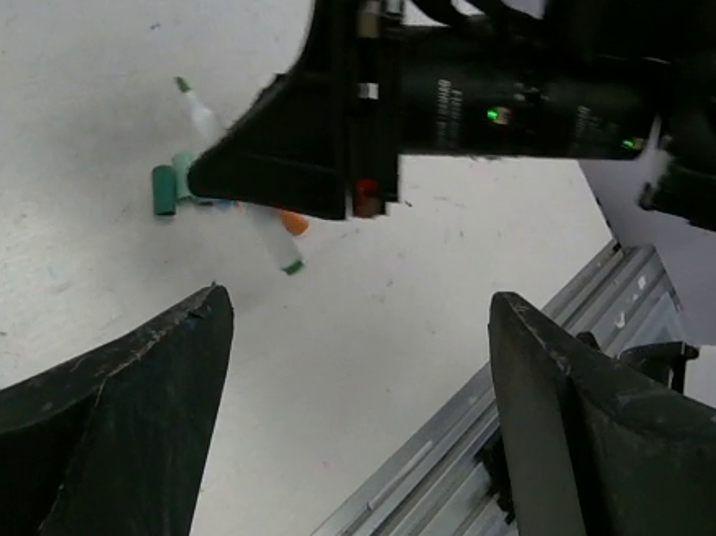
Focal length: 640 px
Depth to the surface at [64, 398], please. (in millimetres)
86 mm.
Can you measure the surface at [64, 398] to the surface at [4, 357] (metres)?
0.286 m.
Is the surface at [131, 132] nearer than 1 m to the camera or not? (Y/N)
Y.
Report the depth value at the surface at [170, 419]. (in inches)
4.4 in.
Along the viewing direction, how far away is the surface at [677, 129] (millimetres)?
233 mm.
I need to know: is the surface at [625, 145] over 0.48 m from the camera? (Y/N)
N.
